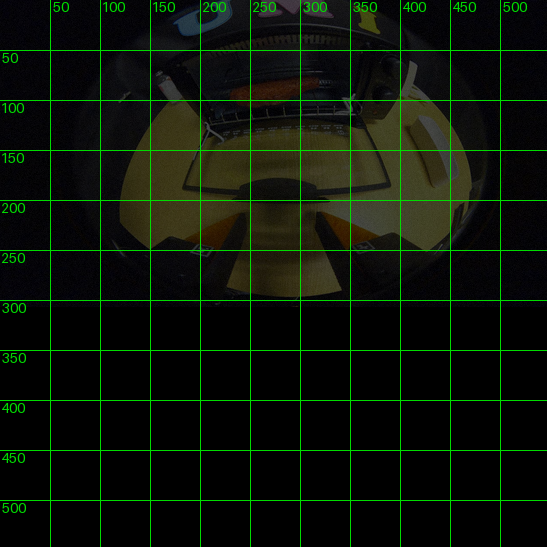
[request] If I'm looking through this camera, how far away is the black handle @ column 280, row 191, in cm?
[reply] 17.7 cm
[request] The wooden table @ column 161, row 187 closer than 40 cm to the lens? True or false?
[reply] true
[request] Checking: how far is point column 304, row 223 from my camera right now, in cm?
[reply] 15.3 cm
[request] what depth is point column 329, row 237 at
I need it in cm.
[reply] 8.8 cm
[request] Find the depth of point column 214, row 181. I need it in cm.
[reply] 21.3 cm
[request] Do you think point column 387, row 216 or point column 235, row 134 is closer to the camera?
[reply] point column 387, row 216
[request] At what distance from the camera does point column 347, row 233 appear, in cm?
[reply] 8.6 cm
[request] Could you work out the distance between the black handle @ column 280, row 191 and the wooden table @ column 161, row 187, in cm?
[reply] 28.2 cm
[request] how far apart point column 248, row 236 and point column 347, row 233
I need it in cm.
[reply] 12.9 cm
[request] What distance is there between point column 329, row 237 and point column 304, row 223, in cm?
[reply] 6.8 cm
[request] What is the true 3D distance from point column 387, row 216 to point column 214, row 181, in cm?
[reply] 27.3 cm
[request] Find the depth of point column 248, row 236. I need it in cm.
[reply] 15.7 cm
